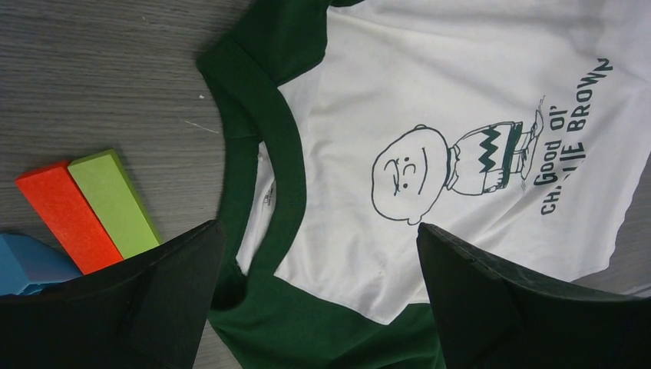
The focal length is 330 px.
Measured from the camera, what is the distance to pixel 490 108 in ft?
1.066

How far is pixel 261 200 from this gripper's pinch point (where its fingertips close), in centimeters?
11.3

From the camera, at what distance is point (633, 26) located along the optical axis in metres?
0.364

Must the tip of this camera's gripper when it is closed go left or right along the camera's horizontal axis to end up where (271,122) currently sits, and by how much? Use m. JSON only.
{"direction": "left", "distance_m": 0.034}

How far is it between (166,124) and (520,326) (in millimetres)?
220

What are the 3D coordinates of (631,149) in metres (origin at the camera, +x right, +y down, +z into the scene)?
(0.424, -0.050, 0.455)

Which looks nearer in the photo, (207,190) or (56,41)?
(56,41)

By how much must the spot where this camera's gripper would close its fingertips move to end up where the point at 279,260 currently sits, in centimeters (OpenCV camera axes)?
(-3.6, 4.6, 13.7)

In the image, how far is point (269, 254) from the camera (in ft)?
0.915

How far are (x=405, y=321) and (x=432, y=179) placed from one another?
6.82 inches

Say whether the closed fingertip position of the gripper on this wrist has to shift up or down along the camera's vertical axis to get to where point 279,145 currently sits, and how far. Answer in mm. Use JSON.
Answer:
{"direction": "up", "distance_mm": 47}

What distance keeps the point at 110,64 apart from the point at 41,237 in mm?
120

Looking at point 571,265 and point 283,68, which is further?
point 571,265

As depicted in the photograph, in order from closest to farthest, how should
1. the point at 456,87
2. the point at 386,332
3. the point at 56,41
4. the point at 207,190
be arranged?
the point at 56,41 → the point at 207,190 → the point at 456,87 → the point at 386,332

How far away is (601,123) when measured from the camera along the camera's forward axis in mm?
406

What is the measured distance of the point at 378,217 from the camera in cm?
31.5

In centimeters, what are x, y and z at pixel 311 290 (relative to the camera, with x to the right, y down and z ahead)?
(-1.3, 9.8, 31.1)

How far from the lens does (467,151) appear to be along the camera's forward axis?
33.3 centimetres

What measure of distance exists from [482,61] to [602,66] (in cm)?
18.0

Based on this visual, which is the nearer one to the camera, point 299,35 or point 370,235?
point 299,35

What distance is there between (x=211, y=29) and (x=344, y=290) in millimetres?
252

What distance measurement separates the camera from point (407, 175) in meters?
0.313

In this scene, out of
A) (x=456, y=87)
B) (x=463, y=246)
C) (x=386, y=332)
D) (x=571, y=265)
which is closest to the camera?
(x=463, y=246)

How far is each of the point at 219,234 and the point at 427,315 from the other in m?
0.328

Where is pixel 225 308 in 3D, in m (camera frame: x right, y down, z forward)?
(-0.083, 0.102, 0.273)

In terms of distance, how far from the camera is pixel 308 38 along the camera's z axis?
0.679 feet

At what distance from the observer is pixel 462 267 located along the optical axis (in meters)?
0.099
